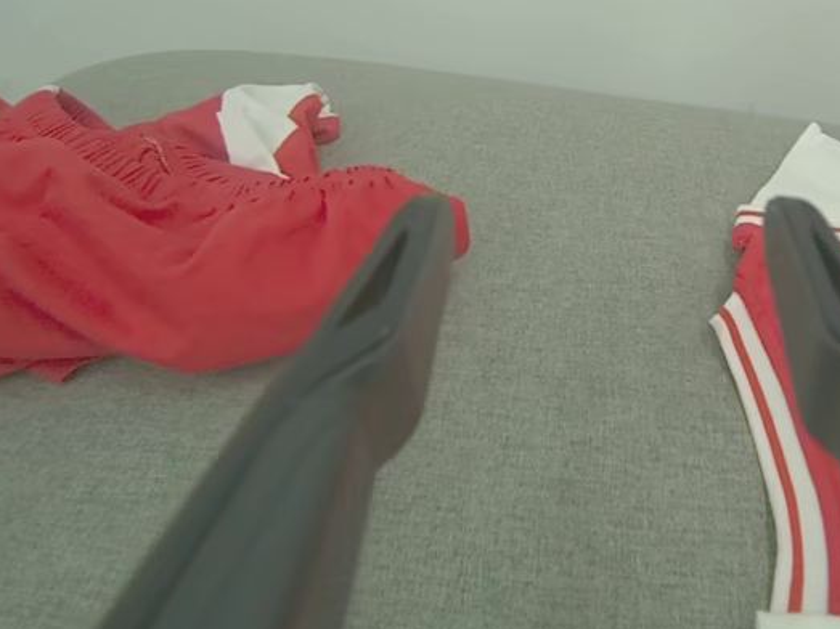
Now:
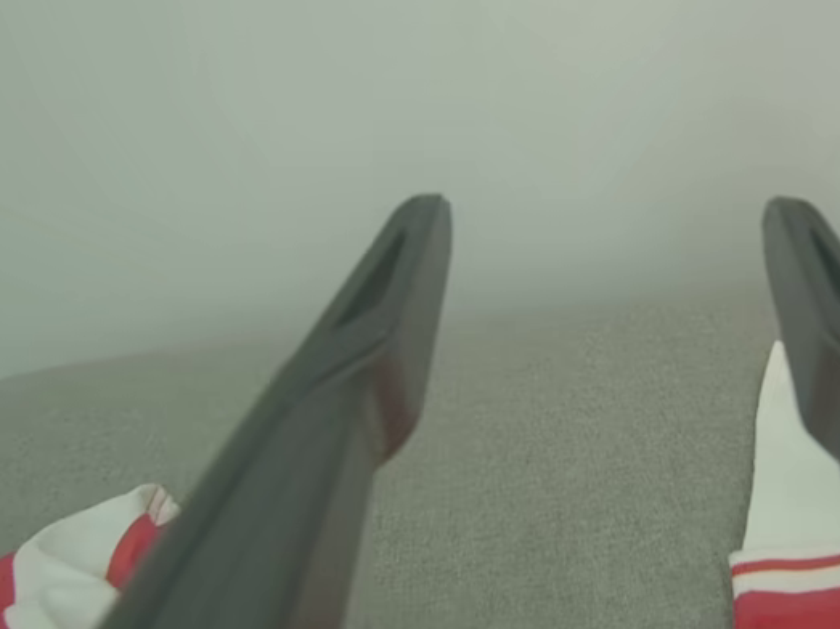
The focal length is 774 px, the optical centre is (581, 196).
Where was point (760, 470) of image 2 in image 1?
[770, 187]
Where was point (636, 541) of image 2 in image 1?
[661, 199]
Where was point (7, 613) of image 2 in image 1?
[207, 118]
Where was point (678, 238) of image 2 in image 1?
[751, 97]
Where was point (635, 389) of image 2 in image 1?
[685, 132]
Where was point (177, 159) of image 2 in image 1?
out of view
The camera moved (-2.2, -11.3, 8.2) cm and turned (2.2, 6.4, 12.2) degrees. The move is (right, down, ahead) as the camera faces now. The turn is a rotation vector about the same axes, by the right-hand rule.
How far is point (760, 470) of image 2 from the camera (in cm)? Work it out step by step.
Same point in image 1: (770, 187)
Lens distortion: small
With the camera's turn undone = (770, 187) rotated by (-2.2, -6.4, -12.2) degrees = (678, 187)
Parallax in y = 187 − 470 = -283 px
Pixels from centre = 187 − 196 = -9 px
Depth = (focal length × move down − pixels from centre × move ahead) ÷ parallax = (774 × (-11.3) − (-9) × 8.2) ÷ (-283) = (-8746.2 − (-73.8)) ÷ (-283) = -8672.4 ÷ (-283) = 30.6 cm
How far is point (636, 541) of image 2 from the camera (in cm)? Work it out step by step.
Same point in image 1: (661, 199)
Lens distortion: small
With the camera's turn undone = (661, 199) rotated by (-2.2, -6.4, -12.2) degrees = (577, 221)
Parallax in y = 221 − 541 = -320 px
Pixels from centre = 221 − 196 = 25 px
Depth = (focal length × move down − pixels from centre × move ahead) ÷ parallax = (774 × (-11.3) − 25 × 8.2) ÷ (-320) = (-8746.2 − 205) ÷ (-320) = -8951.2 ÷ (-320) = 28.0 cm
